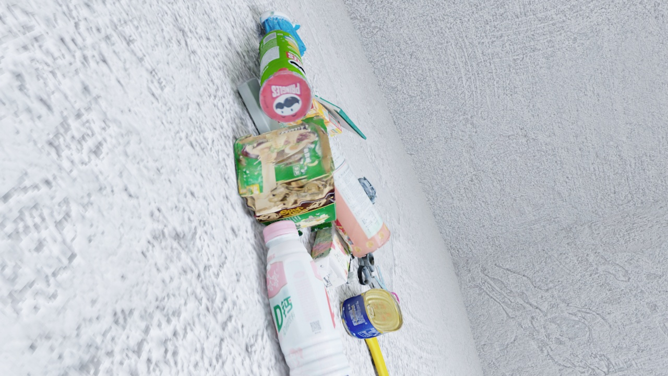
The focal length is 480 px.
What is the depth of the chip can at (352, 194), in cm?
71.6
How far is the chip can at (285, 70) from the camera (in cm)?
73.0
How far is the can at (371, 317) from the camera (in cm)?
80.3
